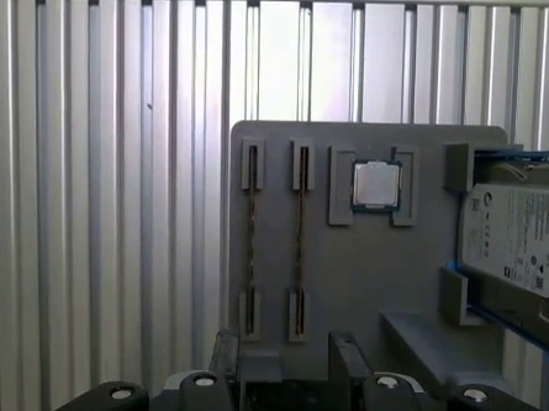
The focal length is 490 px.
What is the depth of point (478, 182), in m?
0.33
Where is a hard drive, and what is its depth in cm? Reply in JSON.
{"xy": [543, 257], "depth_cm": 26.4}
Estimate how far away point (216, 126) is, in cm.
36.5
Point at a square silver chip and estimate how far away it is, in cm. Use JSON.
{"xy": [376, 177], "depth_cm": 35.0}
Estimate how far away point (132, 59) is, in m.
0.36
